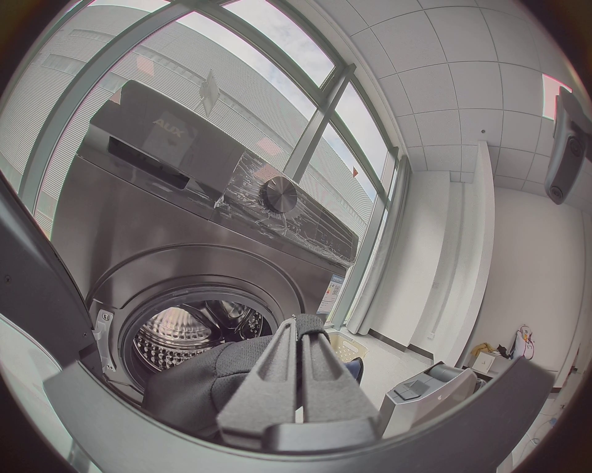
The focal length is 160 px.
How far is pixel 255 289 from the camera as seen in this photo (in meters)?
0.28

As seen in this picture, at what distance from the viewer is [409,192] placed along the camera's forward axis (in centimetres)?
220.6

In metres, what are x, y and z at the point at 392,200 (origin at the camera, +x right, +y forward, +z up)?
(1.414, 2.102, 0.518)

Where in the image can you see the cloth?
[204,376]

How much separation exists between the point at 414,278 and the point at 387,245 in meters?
0.61

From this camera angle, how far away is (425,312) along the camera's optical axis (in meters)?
1.75

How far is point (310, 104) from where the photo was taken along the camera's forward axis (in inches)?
44.87

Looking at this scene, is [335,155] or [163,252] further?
[335,155]

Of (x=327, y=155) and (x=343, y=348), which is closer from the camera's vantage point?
(x=343, y=348)

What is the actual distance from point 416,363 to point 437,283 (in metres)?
1.12

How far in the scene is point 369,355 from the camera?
1.39 meters

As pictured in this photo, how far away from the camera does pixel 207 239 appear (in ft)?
0.68

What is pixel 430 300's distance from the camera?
5.772ft

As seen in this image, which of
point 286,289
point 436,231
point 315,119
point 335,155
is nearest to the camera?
point 286,289

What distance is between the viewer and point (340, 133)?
1.34m

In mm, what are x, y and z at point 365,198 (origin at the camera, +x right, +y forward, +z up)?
(868, 1880, 473)

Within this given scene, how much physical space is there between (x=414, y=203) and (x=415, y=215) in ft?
0.63

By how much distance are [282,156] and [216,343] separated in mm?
1199
